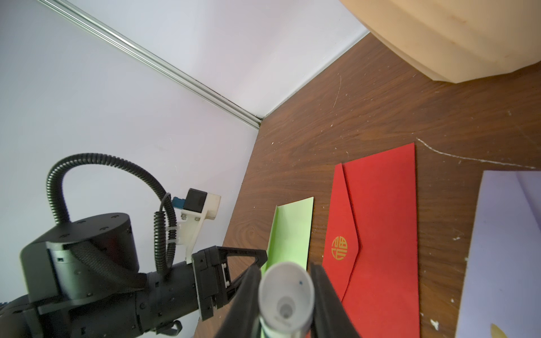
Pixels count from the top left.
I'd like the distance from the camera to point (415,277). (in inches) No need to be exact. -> 7 in
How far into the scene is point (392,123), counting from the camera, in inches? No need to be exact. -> 10 in
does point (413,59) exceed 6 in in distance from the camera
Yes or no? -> Yes
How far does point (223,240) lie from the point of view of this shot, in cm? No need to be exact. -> 64 cm
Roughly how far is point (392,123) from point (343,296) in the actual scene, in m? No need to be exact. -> 0.22 m
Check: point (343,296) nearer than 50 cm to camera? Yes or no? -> Yes
